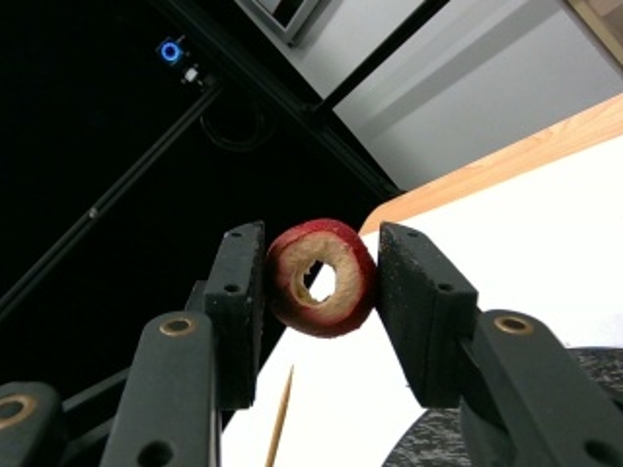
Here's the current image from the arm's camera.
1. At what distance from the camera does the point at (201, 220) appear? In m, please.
around 1.47m
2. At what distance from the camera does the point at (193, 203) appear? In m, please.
around 1.47m
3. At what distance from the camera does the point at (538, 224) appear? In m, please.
around 0.32m
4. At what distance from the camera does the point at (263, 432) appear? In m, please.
around 0.43m
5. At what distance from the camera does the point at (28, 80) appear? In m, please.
around 1.28m
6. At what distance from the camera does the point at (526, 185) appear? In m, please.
around 0.37m
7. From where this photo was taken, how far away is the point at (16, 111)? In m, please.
around 1.25m
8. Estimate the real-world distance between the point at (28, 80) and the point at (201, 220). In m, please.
around 0.70m
